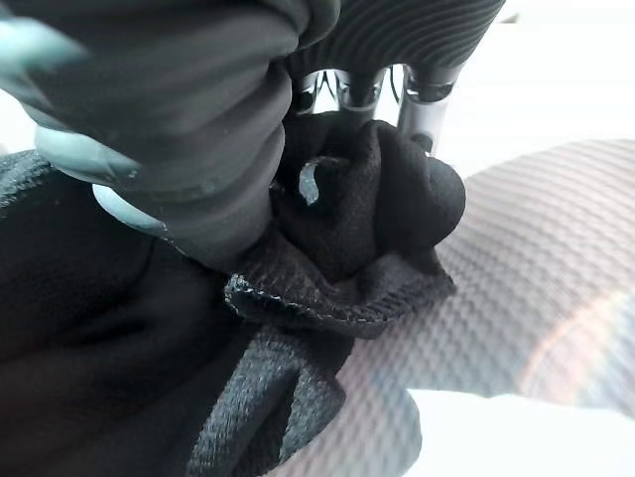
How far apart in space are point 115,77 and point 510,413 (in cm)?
11.9

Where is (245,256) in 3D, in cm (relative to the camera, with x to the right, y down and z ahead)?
(-1.2, 0.1, 6.8)

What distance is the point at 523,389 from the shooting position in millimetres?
94

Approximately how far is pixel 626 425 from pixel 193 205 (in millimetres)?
119

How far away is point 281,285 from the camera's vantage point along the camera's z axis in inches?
2.64

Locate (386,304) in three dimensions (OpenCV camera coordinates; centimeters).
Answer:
(2.1, 1.3, 7.7)

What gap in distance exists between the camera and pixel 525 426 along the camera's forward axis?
8.9 cm

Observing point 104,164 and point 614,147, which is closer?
point 104,164

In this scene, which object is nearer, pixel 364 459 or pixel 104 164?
pixel 104 164

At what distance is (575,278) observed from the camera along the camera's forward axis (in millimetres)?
108

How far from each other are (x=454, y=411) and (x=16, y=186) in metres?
0.127

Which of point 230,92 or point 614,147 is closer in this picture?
point 230,92

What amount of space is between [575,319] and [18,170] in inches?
6.12

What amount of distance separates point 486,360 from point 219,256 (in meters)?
0.092

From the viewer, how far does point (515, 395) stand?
9.4 cm

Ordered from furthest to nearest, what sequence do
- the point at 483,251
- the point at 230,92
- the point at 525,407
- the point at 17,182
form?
the point at 483,251 > the point at 525,407 > the point at 17,182 > the point at 230,92

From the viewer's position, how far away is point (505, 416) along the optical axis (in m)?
0.092

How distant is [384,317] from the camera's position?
7.6cm

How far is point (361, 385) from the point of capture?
109 millimetres

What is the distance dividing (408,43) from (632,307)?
4.13 inches

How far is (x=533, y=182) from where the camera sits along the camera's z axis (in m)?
0.141

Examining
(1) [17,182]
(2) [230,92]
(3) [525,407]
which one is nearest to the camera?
(2) [230,92]

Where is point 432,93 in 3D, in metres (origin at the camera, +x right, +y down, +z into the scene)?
(0.037, -0.046, 0.090)
